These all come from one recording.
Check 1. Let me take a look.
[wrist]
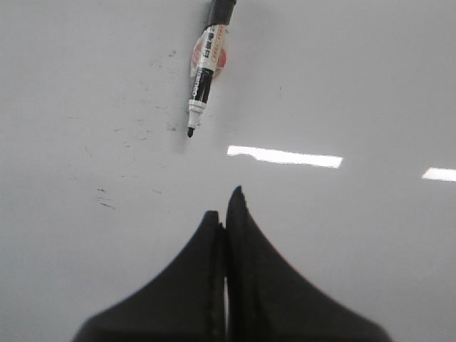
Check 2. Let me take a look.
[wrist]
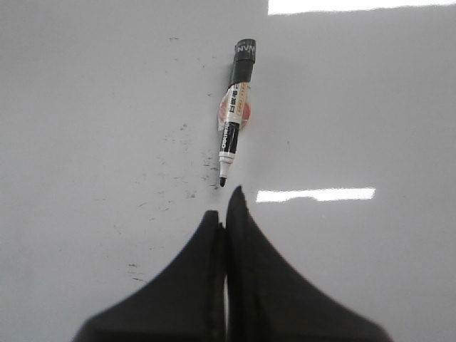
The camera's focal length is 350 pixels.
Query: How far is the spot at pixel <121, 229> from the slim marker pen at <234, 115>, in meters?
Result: around 0.150 m
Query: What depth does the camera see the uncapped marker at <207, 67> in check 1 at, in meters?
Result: around 0.297 m
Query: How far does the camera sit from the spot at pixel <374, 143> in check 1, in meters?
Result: around 0.331 m
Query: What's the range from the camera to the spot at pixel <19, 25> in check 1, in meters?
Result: around 0.311 m
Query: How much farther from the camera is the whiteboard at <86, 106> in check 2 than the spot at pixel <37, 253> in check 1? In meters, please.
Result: 0.049 m
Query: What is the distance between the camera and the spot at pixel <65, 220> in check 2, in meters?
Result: around 0.330 m
